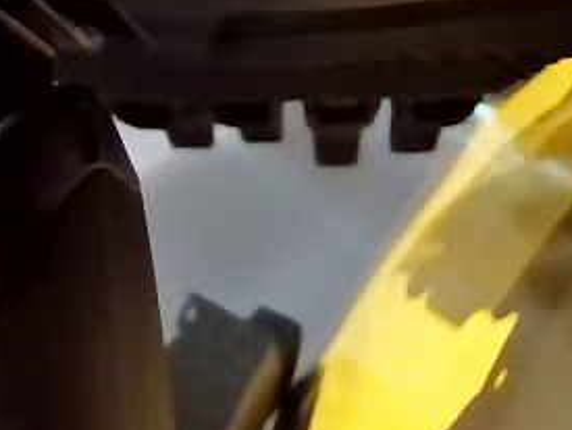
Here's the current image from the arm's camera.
Input: Of the spot at pixel x=570, y=258 and the spot at pixel x=514, y=136, which sits deeper in the scene? Reply in plain English.
Output: The spot at pixel x=514, y=136 is farther.
Input: How far does the spot at pixel x=431, y=341 lie from the point of view of this shot? Reply in plain English.
Output: About 10.5 centimeters.
Input: Camera distance of the spot at pixel x=442, y=82? Reply in plain English.
Output: About 6.6 centimeters from the camera.
Input: Looking at this photo, what's the depth of the spot at pixel x=525, y=183? Reply in plain English.
Output: 10.4 centimeters.
Input: Please report the distance between the lens and the spot at pixel x=562, y=185. Reply in plain English.
Output: About 9.7 centimeters from the camera.
Input: Estimate how far from the lens the spot at pixel x=281, y=339 is. Reply in plain English.
Output: Maybe 13.4 centimeters.
Input: Distance from the spot at pixel x=562, y=185 to the spot at pixel x=514, y=136? Reply in plain English.
Output: roughly 1.8 centimeters
